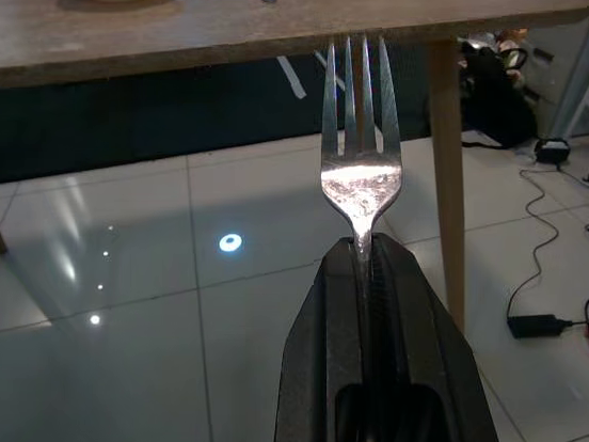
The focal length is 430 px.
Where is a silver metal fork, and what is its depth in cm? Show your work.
Pixel: (360, 177)
Opposite edges: (321, 160), (400, 160)
Span in the image = 400 - 321 = 79 px
True span ≈ 2.3 cm
Distance from the camera = focal length * true span / span in the image = 430 * 2.3 / 79 = 12.5 cm
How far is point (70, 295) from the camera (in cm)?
105.3
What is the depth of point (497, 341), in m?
0.985
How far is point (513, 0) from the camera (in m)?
0.536
